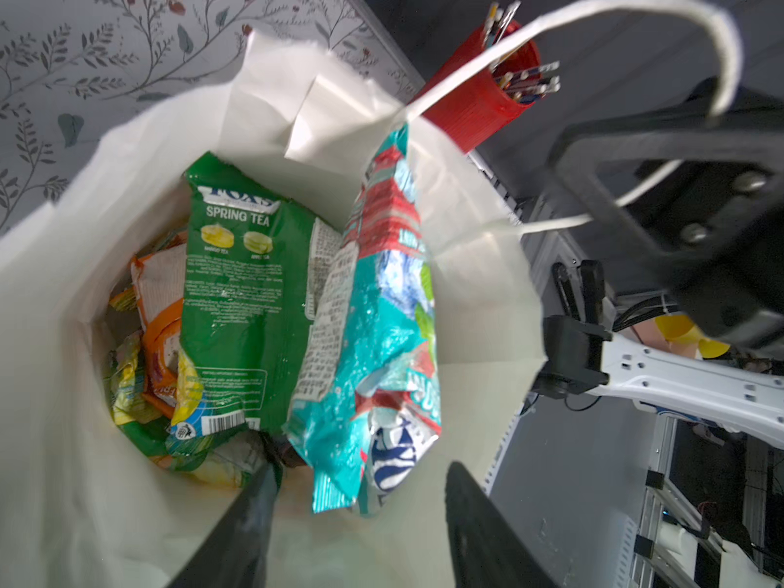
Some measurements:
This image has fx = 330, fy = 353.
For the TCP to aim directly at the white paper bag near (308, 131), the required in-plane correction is 2 cm to the left and 8 cm up.
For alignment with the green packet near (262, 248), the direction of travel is left.
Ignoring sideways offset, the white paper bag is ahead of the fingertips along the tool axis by 11 cm.
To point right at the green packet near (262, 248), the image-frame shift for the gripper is up.
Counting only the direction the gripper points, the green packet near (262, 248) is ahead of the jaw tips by 12 cm.
